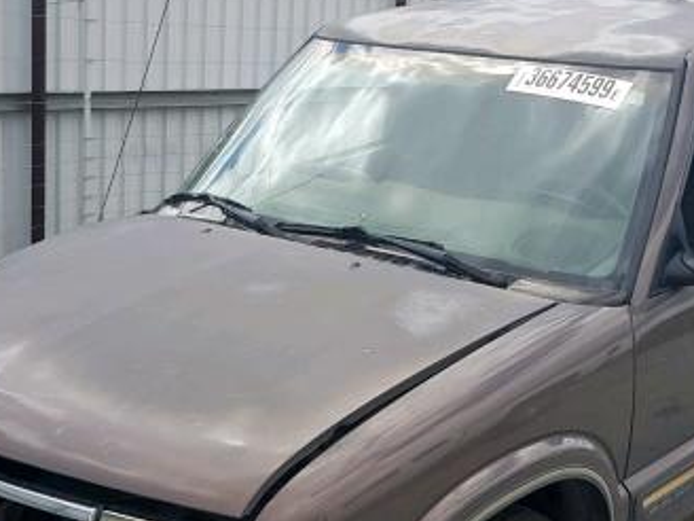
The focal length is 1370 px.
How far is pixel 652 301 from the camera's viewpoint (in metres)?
3.74

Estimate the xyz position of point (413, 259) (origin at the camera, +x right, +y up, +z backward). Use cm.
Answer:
(18, 0, -377)

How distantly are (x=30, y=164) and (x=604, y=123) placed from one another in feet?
15.8

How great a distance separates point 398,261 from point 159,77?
532 centimetres

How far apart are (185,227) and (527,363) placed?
4.17 feet

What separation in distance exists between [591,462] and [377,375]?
0.74m

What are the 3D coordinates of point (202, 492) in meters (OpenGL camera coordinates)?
(-0.30, -0.47, -2.77)

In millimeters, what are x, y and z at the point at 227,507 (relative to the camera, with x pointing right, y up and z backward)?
(-243, -500, -2746)

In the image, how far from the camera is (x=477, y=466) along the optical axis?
3.13 metres

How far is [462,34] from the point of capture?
4.46 meters

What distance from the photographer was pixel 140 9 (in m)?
8.51

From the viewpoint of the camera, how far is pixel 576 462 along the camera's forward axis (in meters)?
3.46

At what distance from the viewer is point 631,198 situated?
386 centimetres

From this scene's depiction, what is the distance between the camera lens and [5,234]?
811 cm

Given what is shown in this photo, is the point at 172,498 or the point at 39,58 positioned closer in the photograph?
the point at 172,498

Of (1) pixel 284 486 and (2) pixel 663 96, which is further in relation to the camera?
(2) pixel 663 96

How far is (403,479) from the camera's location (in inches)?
116

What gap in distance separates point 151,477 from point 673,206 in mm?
1788

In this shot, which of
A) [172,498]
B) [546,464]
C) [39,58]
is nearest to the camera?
[172,498]

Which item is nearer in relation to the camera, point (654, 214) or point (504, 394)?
point (504, 394)

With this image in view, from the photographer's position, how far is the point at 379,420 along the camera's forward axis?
300 cm

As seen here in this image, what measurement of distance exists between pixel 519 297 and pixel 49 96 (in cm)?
515

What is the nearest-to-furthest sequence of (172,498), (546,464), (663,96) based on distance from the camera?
1. (172,498)
2. (546,464)
3. (663,96)
